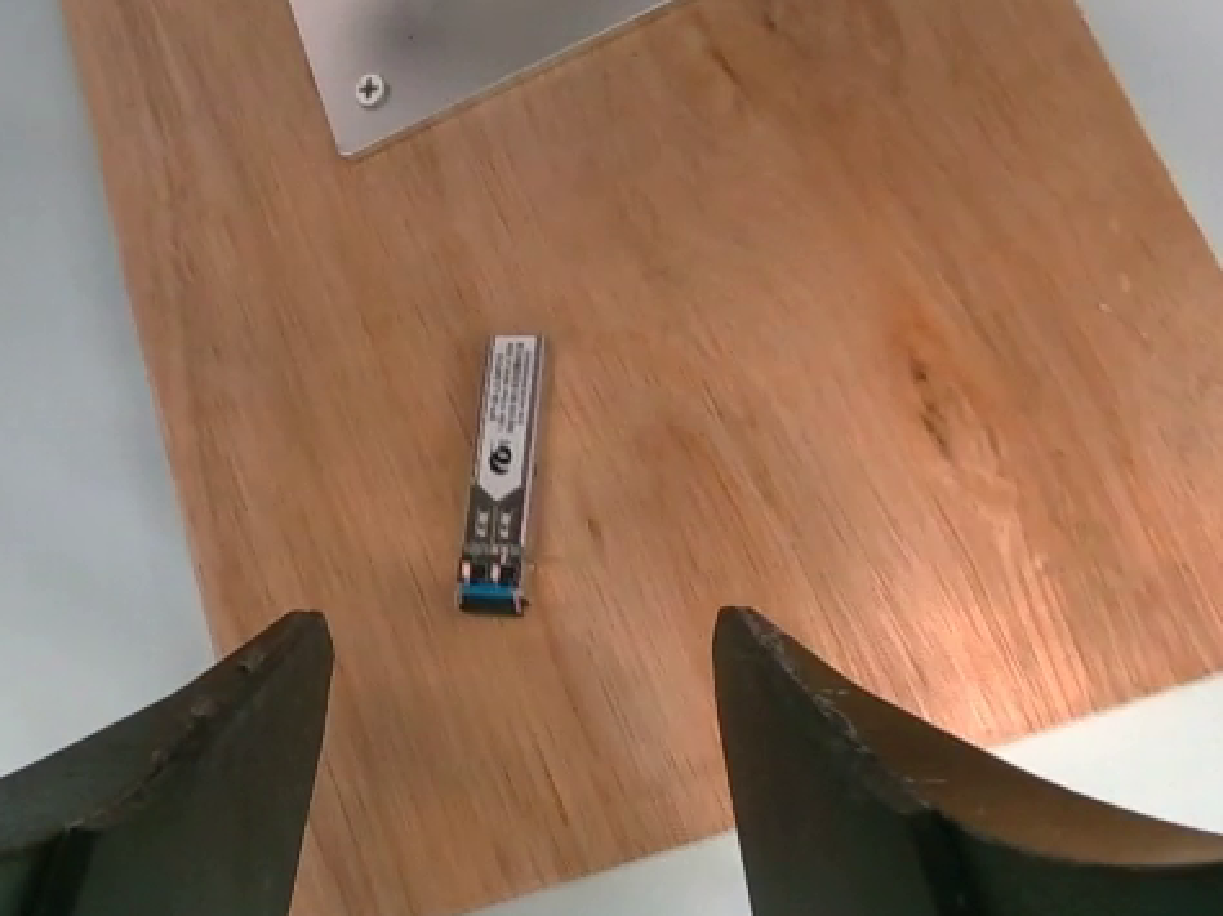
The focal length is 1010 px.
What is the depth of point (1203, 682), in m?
0.186
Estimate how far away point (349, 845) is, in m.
0.212
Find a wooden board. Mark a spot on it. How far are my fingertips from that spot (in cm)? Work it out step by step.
Where the fingertips would meet: pixel (517, 639), depth ≈ 14.9 cm
Wooden board: pixel (914, 380), depth ≈ 20.0 cm
Forward = object depth − fingertip depth = 20.0 − 14.9 = 5.1 cm
Right of the fingertips ≈ 7.8 cm
Down from the fingertips ≈ -4.5 cm
Total distance = √(forward² + right² + down²) = √(5.1² + 7.8² + (-4.5)²) = 10.3 cm
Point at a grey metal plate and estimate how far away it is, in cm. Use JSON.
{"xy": [445, 39], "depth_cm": 23.6}
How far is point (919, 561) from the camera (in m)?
0.194
